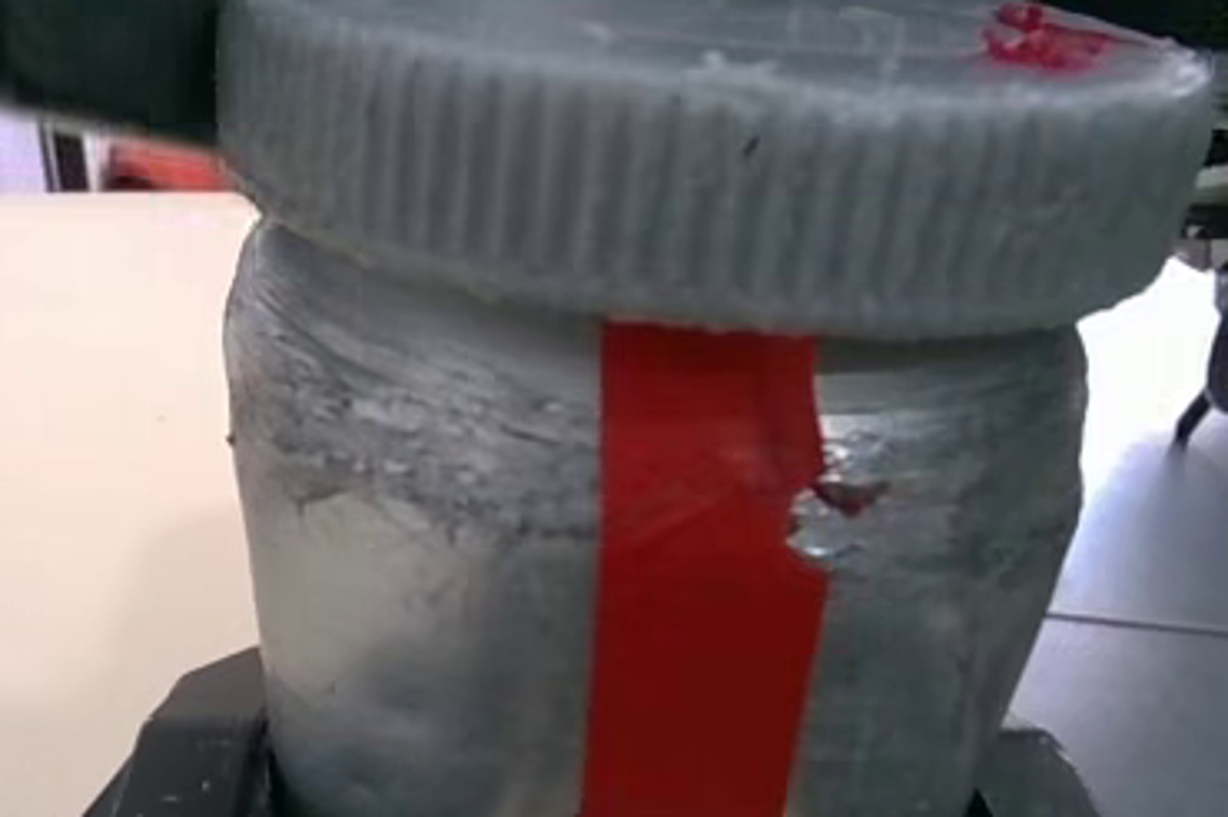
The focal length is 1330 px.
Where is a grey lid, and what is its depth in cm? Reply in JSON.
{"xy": [1017, 177], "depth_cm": 5.4}
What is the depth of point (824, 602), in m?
0.059
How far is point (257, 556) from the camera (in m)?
0.069
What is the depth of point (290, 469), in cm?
6.4
